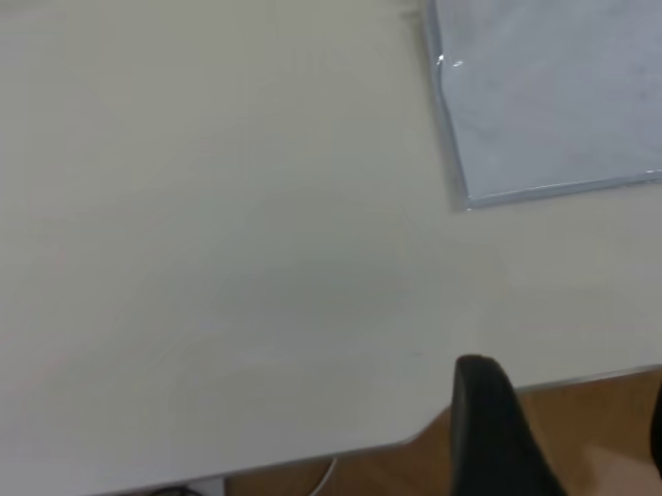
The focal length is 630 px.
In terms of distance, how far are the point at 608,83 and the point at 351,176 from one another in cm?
25.3

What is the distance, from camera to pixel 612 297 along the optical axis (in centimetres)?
50.4

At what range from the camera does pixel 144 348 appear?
1.580 ft

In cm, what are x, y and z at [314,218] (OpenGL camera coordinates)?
(-1.9, 3.1, -53.1)

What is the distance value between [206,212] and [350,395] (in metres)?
0.195

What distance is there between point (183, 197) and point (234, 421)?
19.5cm

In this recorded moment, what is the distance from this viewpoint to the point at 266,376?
473mm

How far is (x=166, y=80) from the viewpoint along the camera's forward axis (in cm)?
58.9

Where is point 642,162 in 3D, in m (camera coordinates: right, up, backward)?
(0.263, 0.080, -0.552)

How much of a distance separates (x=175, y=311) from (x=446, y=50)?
340 mm

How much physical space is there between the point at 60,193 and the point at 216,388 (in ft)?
0.720

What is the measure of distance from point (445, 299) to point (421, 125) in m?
0.167

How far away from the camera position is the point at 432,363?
0.479 meters

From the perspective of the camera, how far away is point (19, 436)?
45.4 centimetres

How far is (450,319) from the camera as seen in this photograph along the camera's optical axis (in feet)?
1.619

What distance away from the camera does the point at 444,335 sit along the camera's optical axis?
488 millimetres

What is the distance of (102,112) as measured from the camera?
0.574 meters

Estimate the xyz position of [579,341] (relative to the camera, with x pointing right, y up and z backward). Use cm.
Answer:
(18.5, -6.6, -48.8)
